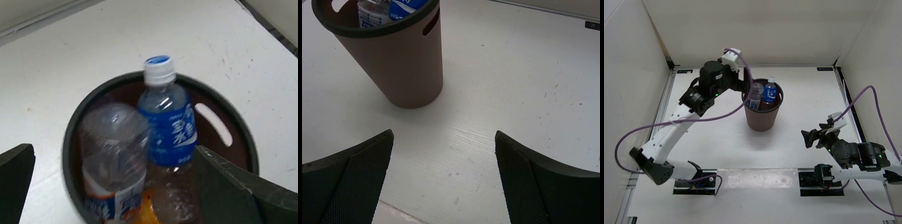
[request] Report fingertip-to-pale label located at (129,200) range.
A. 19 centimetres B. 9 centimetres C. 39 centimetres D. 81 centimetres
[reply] A.
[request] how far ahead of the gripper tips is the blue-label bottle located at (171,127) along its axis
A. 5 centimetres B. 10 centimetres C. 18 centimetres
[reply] B.
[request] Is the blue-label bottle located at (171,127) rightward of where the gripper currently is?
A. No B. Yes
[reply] B.
